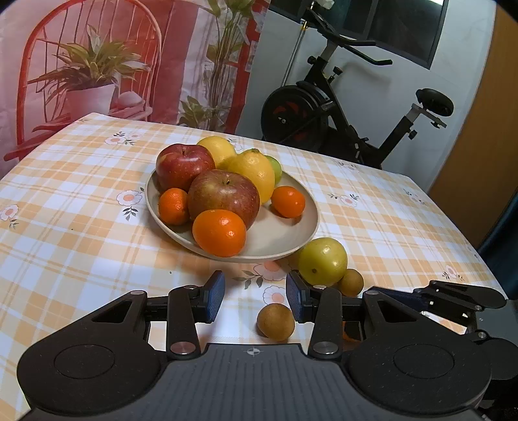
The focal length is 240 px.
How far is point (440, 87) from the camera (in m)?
0.904
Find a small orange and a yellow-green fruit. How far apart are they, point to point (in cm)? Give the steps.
Small orange: pixel (218, 230), depth: about 16.8 cm
Yellow-green fruit: pixel (275, 322), depth: about 16.1 cm
Offset across the image: about 7.7 cm
Depth offset = 16.8 - 16.1 = 0.7 cm
Total distance = sqrt(offset across the image^2 + depth offset^2) = sqrt(7.7^2 + 0.7^2) = 7.7 cm
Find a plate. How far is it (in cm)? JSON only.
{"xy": [274, 237], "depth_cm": 25.8}
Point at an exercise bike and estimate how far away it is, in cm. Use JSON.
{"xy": [295, 113], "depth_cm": 131.7}
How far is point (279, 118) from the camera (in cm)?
141.5
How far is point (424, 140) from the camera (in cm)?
109.9
